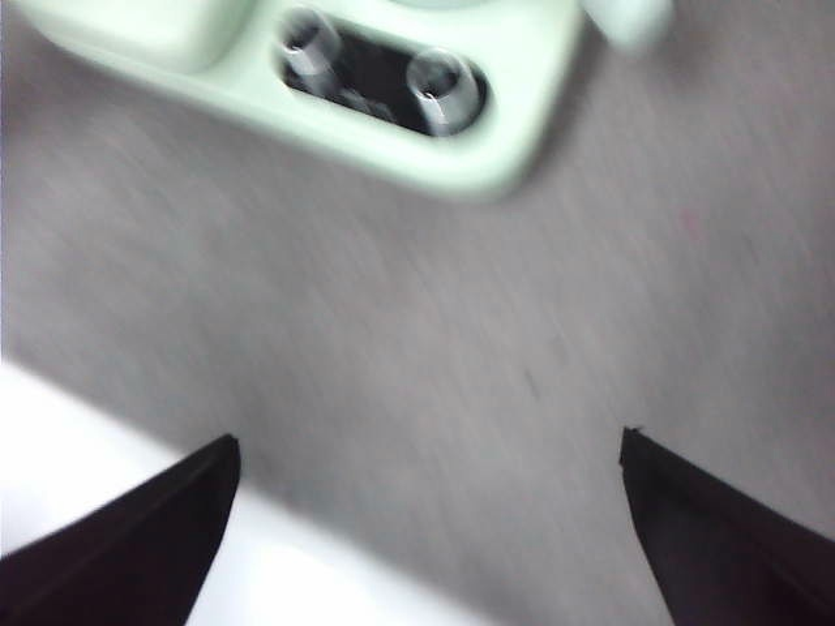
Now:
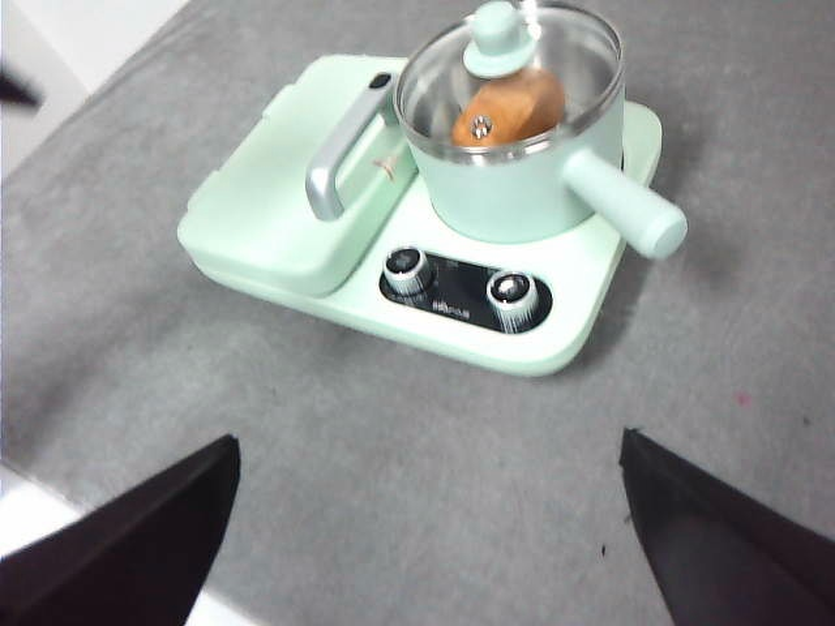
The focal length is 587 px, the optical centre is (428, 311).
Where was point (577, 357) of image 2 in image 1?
[521, 174]
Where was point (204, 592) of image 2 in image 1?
[109, 421]
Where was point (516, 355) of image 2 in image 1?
[450, 170]
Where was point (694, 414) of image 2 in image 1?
[636, 243]
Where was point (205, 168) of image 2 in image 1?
out of view
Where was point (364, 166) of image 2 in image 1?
out of view
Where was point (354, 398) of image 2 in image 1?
[261, 214]
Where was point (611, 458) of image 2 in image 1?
[543, 289]
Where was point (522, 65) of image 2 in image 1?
out of view
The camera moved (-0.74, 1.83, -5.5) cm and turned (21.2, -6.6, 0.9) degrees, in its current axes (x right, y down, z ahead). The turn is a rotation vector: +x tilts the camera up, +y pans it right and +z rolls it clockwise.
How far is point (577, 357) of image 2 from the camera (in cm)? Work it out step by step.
Same point in image 1: (521, 174)
Lens distortion: small
With the camera's turn undone = (521, 174) rotated by (-21.2, 6.6, -0.9) degrees = (590, 392)
Parallax in y = 392 − 357 = 35 px
Pixels from centre = 392 − 311 = 81 px
Depth = (focal length × move down − pixels from centre × move ahead) ÷ parallax = (587 × 1.83 − 81 × (-5.5)) ÷ 35 = (1074.21 − (-445.5)) ÷ 35 = 1519.71 ÷ 35 = 43.4 cm
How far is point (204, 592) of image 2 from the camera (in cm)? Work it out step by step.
Same point in image 1: (109, 421)
Lens distortion: small
With the camera's turn undone = (109, 421) rotated by (-21.2, 6.6, -0.9) degrees = (156, 666)
Parallax in y = 666 − 592 = 74 px
Pixels from centre = 666 − 311 = 355 px
Depth = (focal length × move down − pixels from centre × move ahead) ÷ parallax = (587 × 1.83 − 355 × (-5.5)) ÷ 74 = (1074.21 − (-1952.5)) ÷ 74 = 3026.71 ÷ 74 = 40.9 cm
